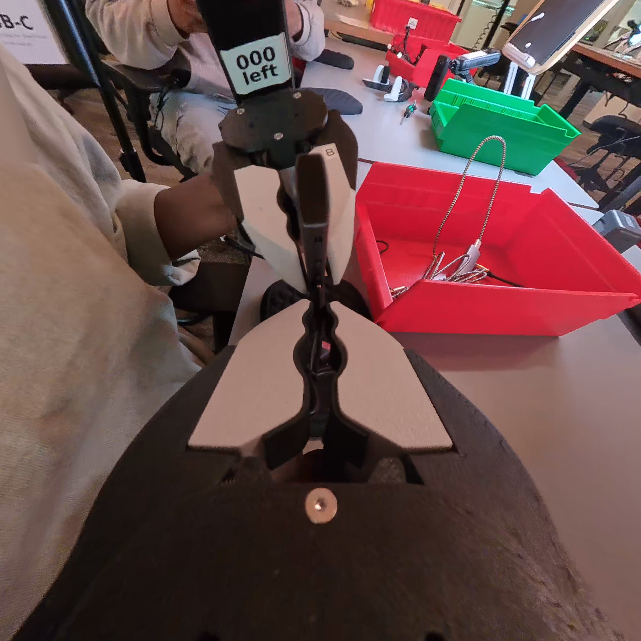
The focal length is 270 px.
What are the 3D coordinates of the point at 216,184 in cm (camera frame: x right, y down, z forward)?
(-6.4, -8.4, 16.6)

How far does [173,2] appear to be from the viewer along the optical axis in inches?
19.85

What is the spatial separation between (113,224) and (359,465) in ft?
1.030

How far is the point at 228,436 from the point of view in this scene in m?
0.066

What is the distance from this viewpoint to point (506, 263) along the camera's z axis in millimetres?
446

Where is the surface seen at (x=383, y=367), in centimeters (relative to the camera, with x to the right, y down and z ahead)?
(2.0, 1.5, 8.7)

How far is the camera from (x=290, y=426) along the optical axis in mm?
69

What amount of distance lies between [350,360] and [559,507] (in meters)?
0.302

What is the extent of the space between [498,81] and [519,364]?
12.523 feet

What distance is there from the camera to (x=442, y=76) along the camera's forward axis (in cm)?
86.6

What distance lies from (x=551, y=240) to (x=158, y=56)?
2.852 feet

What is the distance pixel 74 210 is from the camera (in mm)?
184

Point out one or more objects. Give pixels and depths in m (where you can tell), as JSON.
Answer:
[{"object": "hub", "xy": [313, 215], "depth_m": 0.097}, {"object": "red bin", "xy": [485, 308], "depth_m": 0.283}, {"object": "thin black cable", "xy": [316, 350]}]

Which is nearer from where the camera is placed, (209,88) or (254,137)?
(254,137)

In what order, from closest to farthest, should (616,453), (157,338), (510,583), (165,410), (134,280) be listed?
(510,583) < (165,410) < (134,280) < (157,338) < (616,453)

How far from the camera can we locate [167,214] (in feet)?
0.878

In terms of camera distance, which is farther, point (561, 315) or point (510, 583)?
point (561, 315)

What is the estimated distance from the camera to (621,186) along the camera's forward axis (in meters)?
1.768
